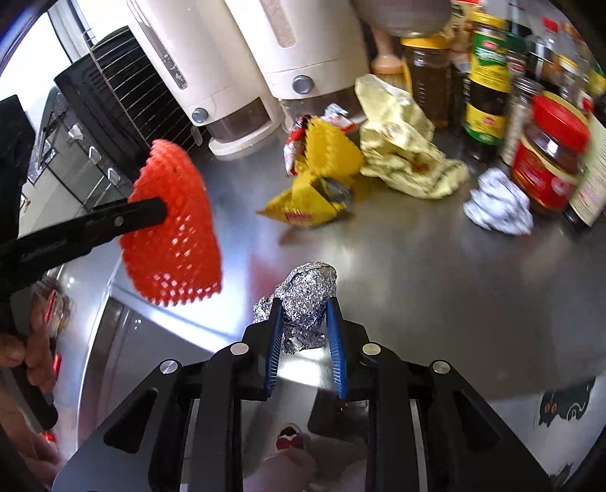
which one closer to camera, pixel (294,49) or the worktop at pixel (436,273)? Return JSON. Answer: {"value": "worktop at pixel (436,273)"}
how far away is the worktop at pixel (436,273) from the white paper wad at pixel (500,204)
In m, please. Return JSON. Answer: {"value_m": 0.082}
How far does the camera sit from the crumpled foil ball at pixel (307,295), in m? Return JSON. Answer: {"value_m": 0.128}
Depth estimate for the white paper wad at pixel (500,204), please. In m, please. Return JSON. Answer: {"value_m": 0.136}
Check if pixel (117,305) is closer to camera than the yellow wrapper at pixel (303,204). Return JSON. Answer: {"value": false}
What depth would a depth sensor at the camera report for pixel (420,282), in m? Return JSON. Answer: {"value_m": 0.168}
Quick one: depth of pixel (106,250), in m? Return JSON. Answer: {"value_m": 0.371}
depth of pixel (144,157)
In m, please. Return JSON. Answer: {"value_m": 0.360}
